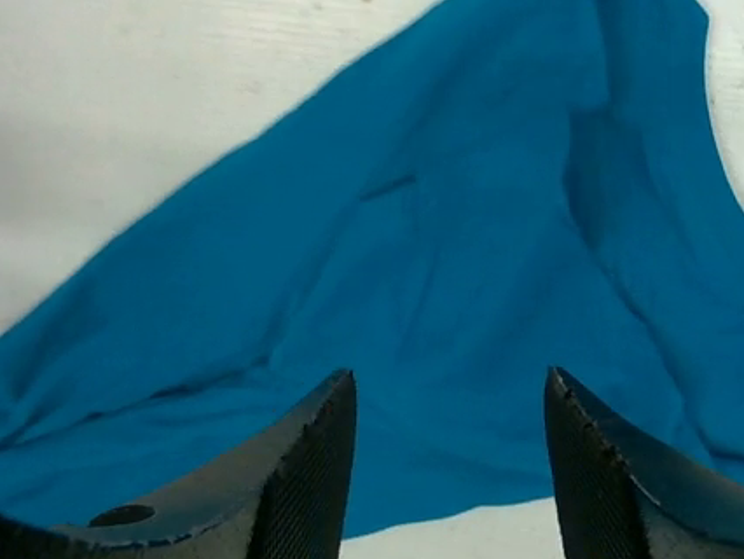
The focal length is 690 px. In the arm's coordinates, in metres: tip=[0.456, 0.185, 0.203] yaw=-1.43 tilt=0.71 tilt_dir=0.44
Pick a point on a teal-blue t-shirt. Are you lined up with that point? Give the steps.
Teal-blue t-shirt: at (461, 273)
Spot straight below the gripper: (548, 248)
Gap right in the image ≈ -0.041 m
Gap up in the image ≈ -0.013 m
Image right, in the arm's axes = (cos(yaw), sin(yaw)) = (cos(-1.43), sin(-1.43)) = (0.140, -0.990)
Image up, in the arm's axes = (-sin(yaw), cos(yaw)) = (0.990, 0.140)
Move = gap right × image right + gap up × image up = -0.041 × (0.140, -0.990) + (-0.013) × (0.990, 0.140) = (-0.019, 0.039) m
New position = tip + move = (0.456, 0.185) + (-0.019, 0.039) = (0.437, 0.224) m
Length of the move = √((-0.019)² + 0.039²) = 0.043 m
Lined up (within 0.02 m)? 0.043 ≥ 0.02, so no
